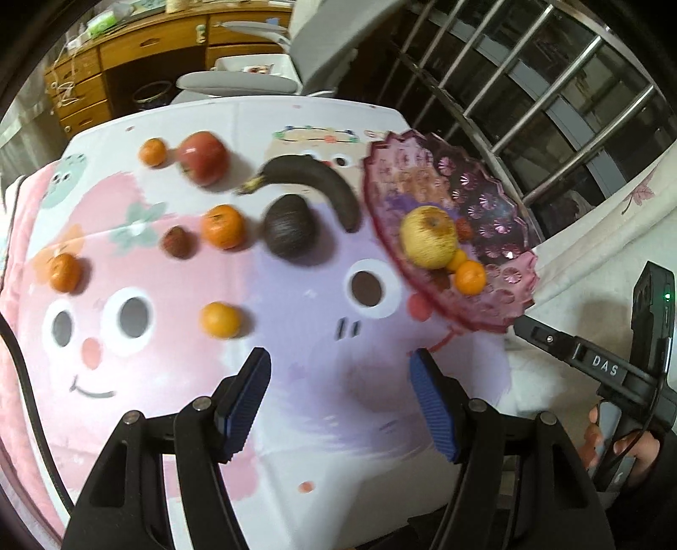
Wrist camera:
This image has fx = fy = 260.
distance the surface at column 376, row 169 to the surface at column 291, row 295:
166 mm
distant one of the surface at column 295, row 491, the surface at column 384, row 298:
the surface at column 384, row 298
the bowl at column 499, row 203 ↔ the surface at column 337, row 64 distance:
445 mm
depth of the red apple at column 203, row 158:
221 mm
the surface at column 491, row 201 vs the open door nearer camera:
not in view
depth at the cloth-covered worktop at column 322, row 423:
218 mm
